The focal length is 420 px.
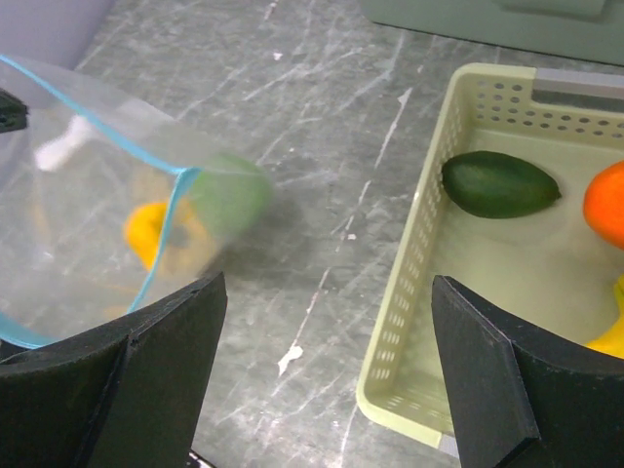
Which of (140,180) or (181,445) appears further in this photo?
(140,180)

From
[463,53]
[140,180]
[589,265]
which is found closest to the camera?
[589,265]

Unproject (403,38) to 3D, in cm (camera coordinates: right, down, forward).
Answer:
(10.4, -22.3, 47.2)

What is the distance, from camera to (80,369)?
72 mm

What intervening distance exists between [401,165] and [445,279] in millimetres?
313

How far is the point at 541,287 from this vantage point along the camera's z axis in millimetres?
351

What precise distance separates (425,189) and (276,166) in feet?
0.66

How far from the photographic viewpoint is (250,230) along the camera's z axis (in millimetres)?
470

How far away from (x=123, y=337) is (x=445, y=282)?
90 millimetres

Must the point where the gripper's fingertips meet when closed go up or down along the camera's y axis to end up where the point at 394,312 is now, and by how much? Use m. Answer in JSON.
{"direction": "down", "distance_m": 0.044}

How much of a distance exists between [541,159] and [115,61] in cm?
58.4

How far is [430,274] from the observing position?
0.39 m

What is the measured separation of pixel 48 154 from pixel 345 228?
17.98 inches

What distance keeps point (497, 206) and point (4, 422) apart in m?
0.35

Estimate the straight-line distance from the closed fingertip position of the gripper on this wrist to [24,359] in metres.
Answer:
0.09

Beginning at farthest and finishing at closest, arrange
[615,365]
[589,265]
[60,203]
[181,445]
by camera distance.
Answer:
[60,203] > [589,265] > [181,445] > [615,365]

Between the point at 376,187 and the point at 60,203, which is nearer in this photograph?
the point at 376,187

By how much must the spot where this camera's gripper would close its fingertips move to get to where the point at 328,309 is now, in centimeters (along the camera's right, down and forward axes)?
(1.0, 5.6, 26.5)

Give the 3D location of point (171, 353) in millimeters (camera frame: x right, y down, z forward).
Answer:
(-34, 29, 106)

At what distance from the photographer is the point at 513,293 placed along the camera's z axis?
357 mm

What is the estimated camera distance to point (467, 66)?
1.130 ft

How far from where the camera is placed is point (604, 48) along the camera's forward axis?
1.184ft

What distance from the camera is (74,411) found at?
7.0 cm

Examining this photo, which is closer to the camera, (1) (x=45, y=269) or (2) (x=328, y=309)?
(2) (x=328, y=309)

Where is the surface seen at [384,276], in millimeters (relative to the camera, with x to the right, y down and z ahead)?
(70, 41, 403)

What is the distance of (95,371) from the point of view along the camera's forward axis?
0.247ft

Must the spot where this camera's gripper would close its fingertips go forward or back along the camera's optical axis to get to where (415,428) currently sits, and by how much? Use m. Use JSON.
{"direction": "forward", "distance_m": 0.132}
